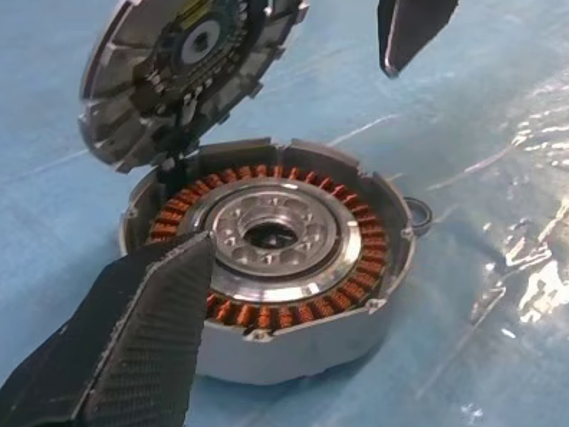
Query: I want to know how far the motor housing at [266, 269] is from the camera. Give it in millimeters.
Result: 172
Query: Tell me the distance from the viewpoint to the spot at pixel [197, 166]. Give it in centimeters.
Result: 20.6
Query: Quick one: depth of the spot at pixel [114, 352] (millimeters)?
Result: 68
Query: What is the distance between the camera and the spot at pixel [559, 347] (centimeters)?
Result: 18.8
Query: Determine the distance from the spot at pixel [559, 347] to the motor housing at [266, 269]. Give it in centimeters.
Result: 10.6
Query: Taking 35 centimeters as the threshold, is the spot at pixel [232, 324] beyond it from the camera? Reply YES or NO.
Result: NO
